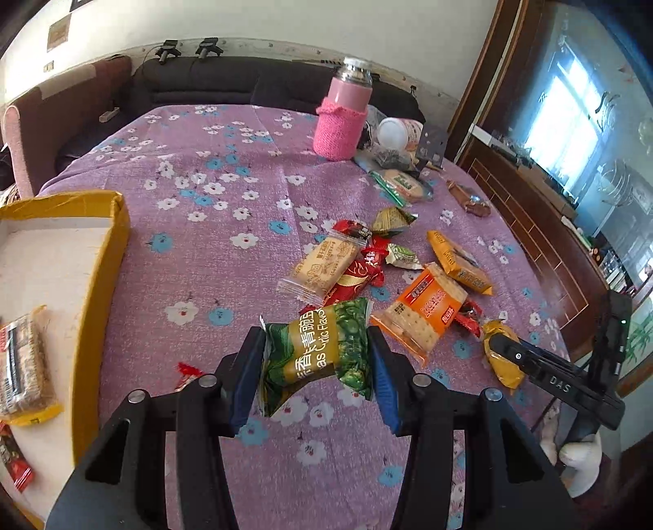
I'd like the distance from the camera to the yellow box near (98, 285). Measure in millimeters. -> The depth of the yellow box near (98, 285) is 133 millimeters.
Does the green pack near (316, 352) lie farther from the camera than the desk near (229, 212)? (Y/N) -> N
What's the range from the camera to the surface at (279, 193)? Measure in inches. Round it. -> The surface at (279, 193) has a depth from the camera of 12 inches.
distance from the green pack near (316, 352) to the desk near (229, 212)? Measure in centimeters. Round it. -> As the crow flies, the green pack near (316, 352) to the desk near (229, 212) is 21 centimeters.
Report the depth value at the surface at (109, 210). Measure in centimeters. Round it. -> The surface at (109, 210) is at a depth of 19 centimeters.
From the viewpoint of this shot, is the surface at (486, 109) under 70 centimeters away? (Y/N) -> N
